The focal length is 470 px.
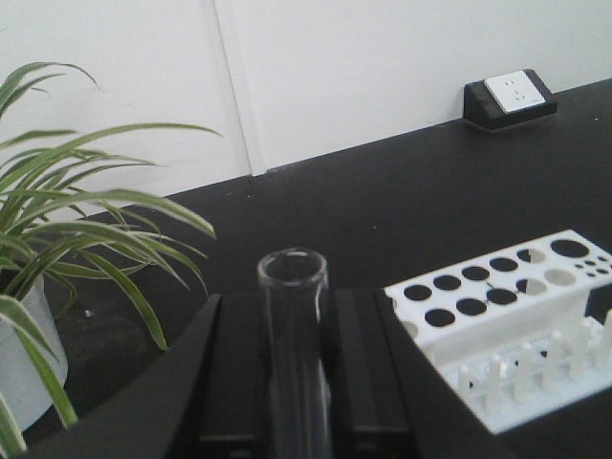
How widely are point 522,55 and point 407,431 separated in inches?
40.44

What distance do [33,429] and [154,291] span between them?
0.20 m

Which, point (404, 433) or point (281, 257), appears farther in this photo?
point (281, 257)

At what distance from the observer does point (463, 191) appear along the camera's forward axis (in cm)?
72.0

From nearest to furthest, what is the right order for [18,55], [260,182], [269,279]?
[269,279] → [18,55] → [260,182]

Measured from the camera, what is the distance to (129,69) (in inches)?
29.09

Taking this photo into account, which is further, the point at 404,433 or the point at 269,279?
the point at 269,279

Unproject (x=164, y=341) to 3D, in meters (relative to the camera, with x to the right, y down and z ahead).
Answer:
(-0.147, 0.147, 0.524)

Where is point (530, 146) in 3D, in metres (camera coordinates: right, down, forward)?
(0.397, -0.106, 0.814)

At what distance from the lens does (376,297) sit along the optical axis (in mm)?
110

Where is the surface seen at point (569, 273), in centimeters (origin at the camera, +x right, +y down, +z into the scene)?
(22.8, 5.5, 40.1)

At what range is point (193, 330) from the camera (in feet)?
0.32

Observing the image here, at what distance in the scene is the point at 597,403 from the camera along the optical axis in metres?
0.40

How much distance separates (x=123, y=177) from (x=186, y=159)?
0.11 metres

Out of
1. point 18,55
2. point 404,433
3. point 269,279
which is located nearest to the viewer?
point 404,433

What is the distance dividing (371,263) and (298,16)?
1.429ft

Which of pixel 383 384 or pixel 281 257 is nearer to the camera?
pixel 383 384

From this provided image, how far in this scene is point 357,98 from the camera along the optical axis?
34.58 inches

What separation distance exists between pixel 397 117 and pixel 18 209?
2.295ft

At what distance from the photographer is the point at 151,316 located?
1.816 ft

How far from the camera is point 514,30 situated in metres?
0.91

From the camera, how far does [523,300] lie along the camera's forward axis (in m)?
0.38

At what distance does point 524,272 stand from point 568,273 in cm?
3.4
